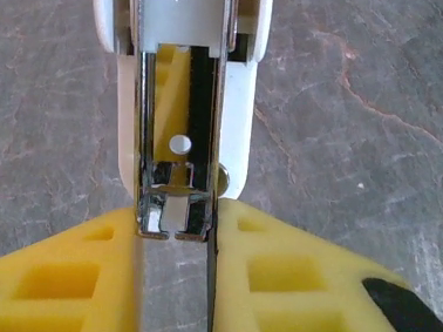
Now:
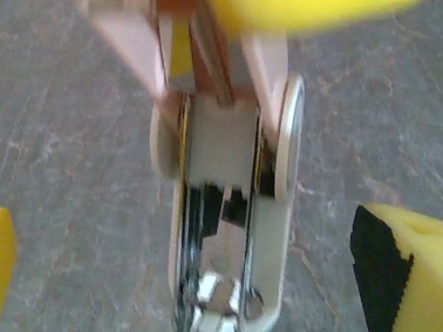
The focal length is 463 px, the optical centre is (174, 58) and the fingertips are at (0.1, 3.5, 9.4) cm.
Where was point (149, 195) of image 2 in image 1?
[96, 76]
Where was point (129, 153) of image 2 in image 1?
[72, 39]
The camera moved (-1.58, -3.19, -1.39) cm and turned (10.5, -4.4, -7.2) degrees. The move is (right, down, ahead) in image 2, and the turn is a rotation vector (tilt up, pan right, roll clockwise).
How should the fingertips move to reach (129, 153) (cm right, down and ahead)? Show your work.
Same point in image 1: (72, 39)
Lens distortion: small
Corrected for the turn = (72, 39) rotated by (-10.5, 4.4, 7.2) degrees = (106, 113)
Disparity in y = 113 - 153 = -40 px
Pixels from centre = 113 - 58 = 55 px
Depth = (focal length * move down - pixels from centre * move ahead) / disparity = (463 * (-3.19) - 55 * (-1.39)) / (-40) = (-1476.97 - (-76.45)) / (-40) = -1400.52 / (-40) = 35.0 cm
Right of the camera = (x - centre x) * depth / focal length = (129 - 174) * 35.0 / 463 = -3.4 cm
Down from the camera = (y - centre y) * depth / focal length = (153 - 58) * 35.0 / 463 = 7.2 cm
Offset = (right, down, depth) - fingertips = (-3.4, 7.2, 35.0) - (0.1, 3.5, 9.4) = (-3.5, 3.7, 25.6) cm
Between the fingers? no
